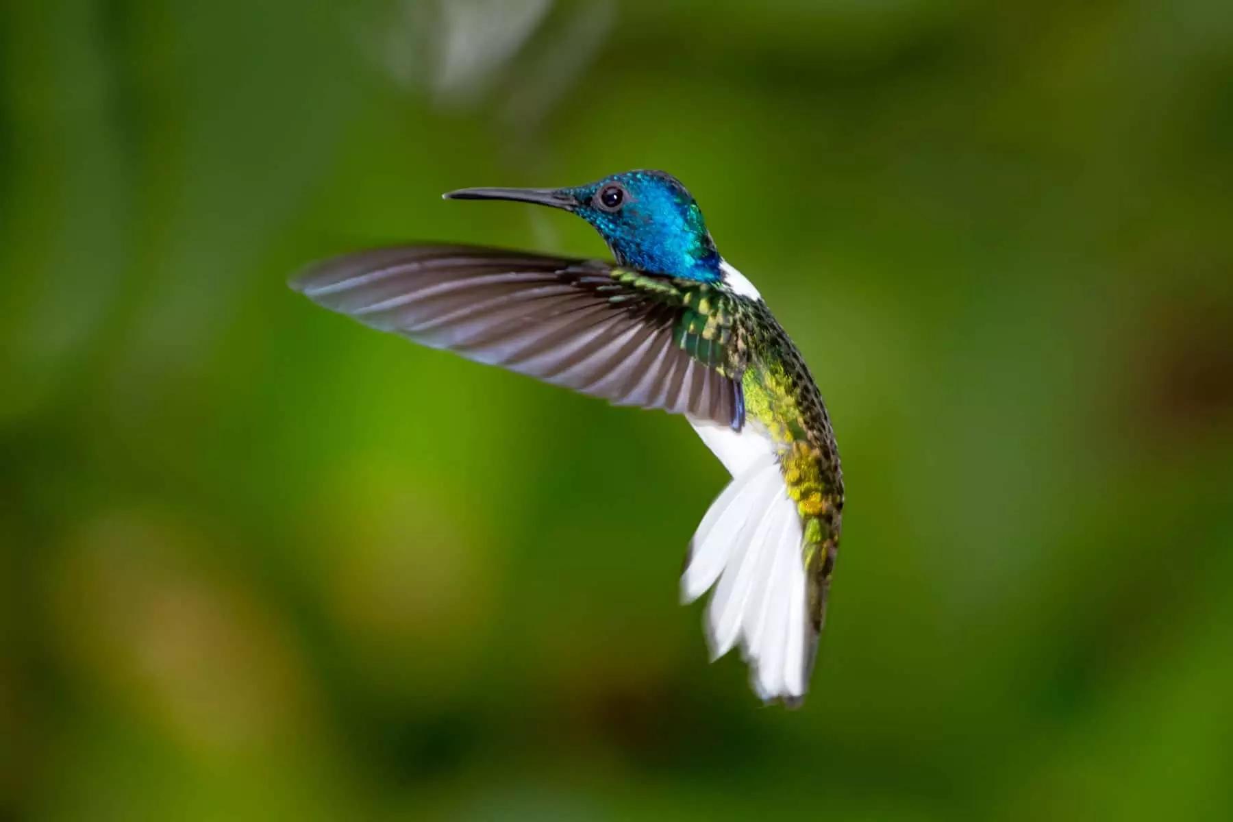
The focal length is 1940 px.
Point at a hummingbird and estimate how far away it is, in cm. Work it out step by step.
Pixel: (650, 362)
Edges: (450, 192), (831, 562)
Apparent size = sqrt((831 - 450)^2 + (562 - 192)^2) = 531 px
Actual size ≈ 6.8 cm
Distance from the camera = focal length * actual size / apparent size = 1940 * 6.8 / 531 = 24.8 cm
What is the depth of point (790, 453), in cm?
27.2
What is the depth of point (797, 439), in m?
0.270
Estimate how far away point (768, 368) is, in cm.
26.3
